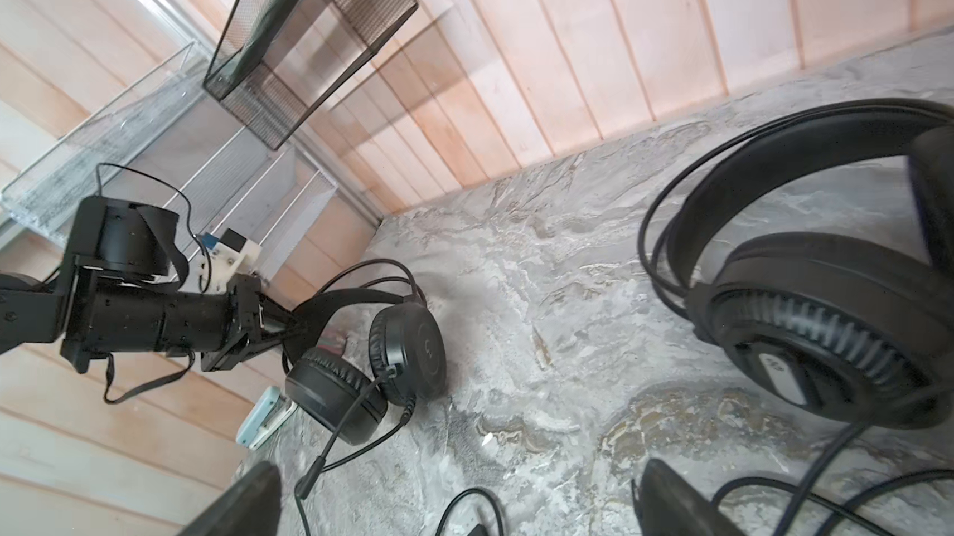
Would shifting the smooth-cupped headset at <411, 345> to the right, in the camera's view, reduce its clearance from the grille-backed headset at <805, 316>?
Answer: yes
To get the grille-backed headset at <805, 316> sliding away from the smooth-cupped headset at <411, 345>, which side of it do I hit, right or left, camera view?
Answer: left
